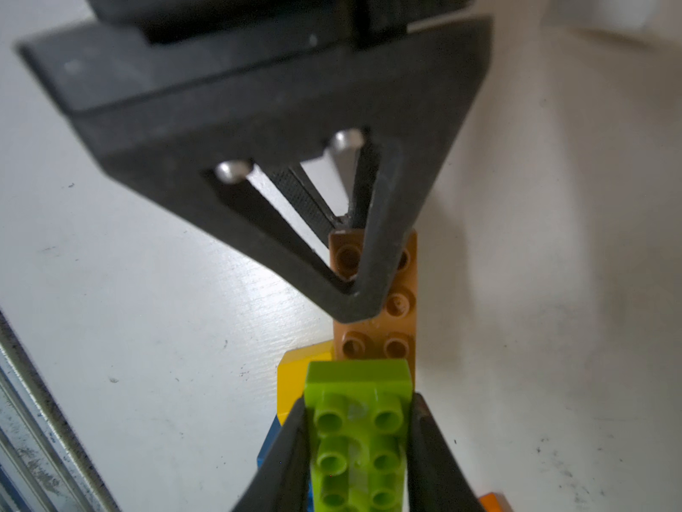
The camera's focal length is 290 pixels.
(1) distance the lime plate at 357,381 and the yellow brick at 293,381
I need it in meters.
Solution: 0.08 m
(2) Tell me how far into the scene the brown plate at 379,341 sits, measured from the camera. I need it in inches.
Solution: 4 in
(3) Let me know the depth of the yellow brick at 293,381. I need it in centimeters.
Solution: 15 cm
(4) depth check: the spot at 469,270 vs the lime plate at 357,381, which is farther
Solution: The spot at 469,270
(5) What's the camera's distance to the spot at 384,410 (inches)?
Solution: 3 in
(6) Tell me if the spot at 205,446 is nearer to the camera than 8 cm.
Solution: No
